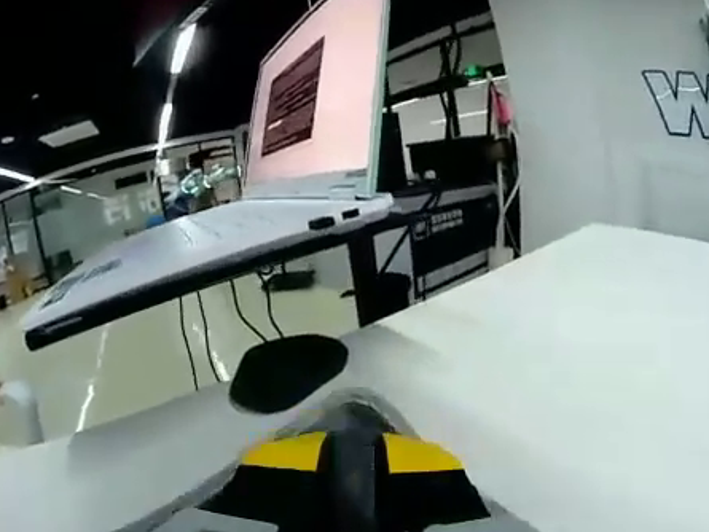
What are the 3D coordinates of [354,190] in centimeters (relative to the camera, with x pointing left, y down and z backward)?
(0.0, -5.4, -23.6)

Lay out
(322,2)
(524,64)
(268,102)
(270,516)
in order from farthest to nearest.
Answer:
(524,64) > (268,102) > (322,2) > (270,516)

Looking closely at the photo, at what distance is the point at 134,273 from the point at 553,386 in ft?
0.948

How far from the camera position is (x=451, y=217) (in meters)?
2.098

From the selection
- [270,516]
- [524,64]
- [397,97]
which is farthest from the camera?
[397,97]

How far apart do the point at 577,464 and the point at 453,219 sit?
82.10 inches

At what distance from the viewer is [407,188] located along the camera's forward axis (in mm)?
2262

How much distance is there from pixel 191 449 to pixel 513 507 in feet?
0.651

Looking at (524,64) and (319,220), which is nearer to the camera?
(319,220)

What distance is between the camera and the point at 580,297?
331 mm

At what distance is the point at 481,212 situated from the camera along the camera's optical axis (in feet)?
7.421

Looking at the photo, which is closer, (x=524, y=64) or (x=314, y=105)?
(x=314, y=105)

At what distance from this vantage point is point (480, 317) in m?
0.326

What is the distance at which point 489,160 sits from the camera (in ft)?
7.387

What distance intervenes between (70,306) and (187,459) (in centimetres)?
12.1

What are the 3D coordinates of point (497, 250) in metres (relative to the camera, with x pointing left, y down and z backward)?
(-1.072, -0.121, -2.363)

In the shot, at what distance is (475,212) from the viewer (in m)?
2.228

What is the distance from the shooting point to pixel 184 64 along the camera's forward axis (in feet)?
9.533

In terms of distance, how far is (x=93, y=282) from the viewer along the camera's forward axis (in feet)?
0.554

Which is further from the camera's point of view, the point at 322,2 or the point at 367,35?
the point at 322,2

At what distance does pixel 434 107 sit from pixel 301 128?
3.633 meters

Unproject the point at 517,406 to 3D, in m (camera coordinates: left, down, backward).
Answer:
(-0.108, 0.091, -0.190)

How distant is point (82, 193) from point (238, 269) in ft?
19.153
